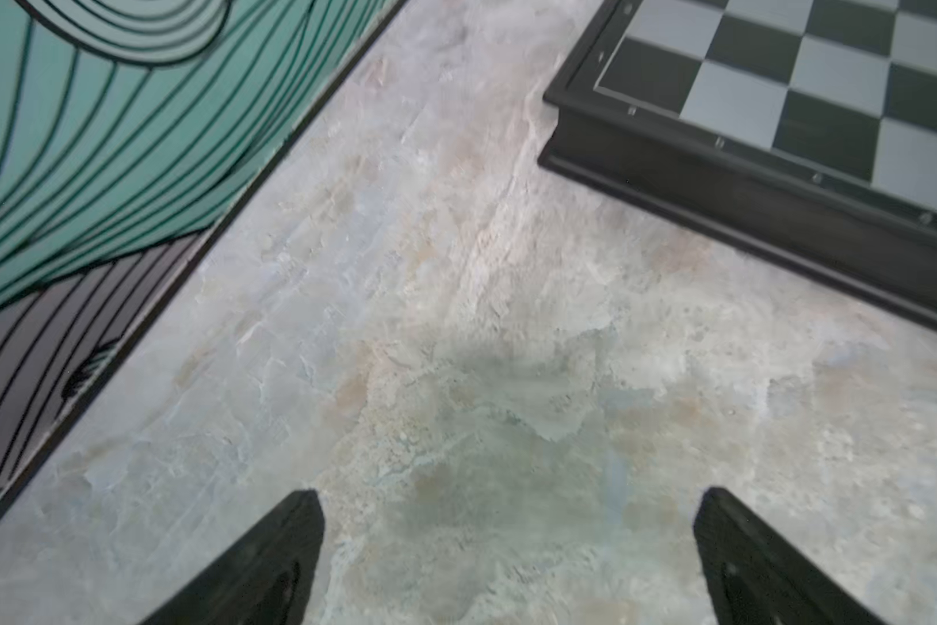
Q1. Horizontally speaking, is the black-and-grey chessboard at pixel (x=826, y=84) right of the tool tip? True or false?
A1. True.

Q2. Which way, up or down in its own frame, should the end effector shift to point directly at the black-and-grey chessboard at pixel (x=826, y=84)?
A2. Up.

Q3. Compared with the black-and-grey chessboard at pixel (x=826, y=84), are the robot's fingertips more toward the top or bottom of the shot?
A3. Bottom.

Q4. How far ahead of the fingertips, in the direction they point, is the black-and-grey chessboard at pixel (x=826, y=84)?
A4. About 5.5 inches.

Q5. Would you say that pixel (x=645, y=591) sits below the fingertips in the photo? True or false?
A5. True.

